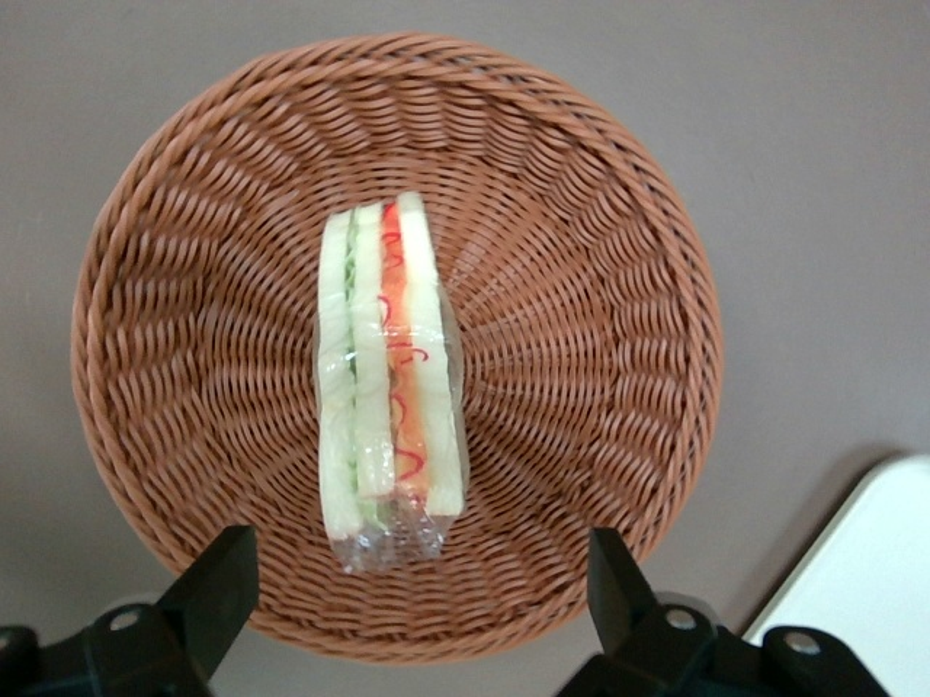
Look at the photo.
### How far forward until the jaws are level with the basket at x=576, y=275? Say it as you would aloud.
fourteen centimetres

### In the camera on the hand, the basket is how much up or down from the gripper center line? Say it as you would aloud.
seven centimetres up

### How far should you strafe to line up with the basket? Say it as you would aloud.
seven centimetres right

